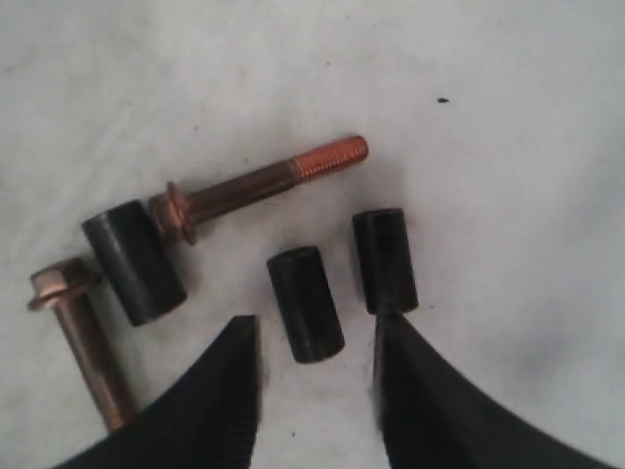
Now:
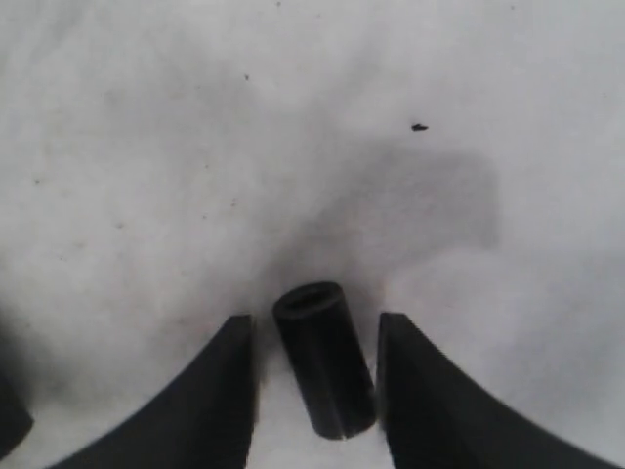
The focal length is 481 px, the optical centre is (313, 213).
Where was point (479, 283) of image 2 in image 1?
[491, 221]
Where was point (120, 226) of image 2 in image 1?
[237, 159]
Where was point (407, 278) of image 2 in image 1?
[436, 213]
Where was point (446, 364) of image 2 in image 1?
on the gripper
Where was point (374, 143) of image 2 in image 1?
[410, 110]
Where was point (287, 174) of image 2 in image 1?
[350, 129]
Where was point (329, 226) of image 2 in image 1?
[379, 169]
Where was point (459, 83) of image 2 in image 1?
[469, 71]
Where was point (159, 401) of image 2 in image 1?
on the gripper
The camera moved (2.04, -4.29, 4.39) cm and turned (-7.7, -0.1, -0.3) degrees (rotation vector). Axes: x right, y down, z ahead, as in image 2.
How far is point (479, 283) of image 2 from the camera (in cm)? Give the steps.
Same point in image 1: (491, 221)
Lens distortion: small
Without the rotation = (491, 221) rotated by (7.7, 0.1, 0.3) degrees = (493, 157)
Shift in y = 157 - 283 = -126 px
Pixels from centre = 157 - 213 = -56 px
Depth = (focal length · move down - pixels from centre · move ahead) / shift = (481 · (-4.29) - (-56) · 4.39) / (-126) = (-2063.49 - (-245.84)) / (-126) = -1817.65 / (-126) = 14.4 cm
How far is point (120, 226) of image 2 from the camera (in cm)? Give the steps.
Same point in image 1: (237, 159)
Lens distortion: small
Without the rotation = (237, 159) rotated by (7.7, 0.1, 0.3) degrees = (236, 92)
Shift in y = 92 - 226 = -134 px
Pixels from centre = 92 - 213 = -121 px
Depth = (focal length · move down - pixels from centre · move ahead) / shift = (481 · (-4.29) - (-121) · 4.39) / (-134) = (-2063.49 - (-531.19)) / (-134) = -1532.3 / (-134) = 11.4 cm
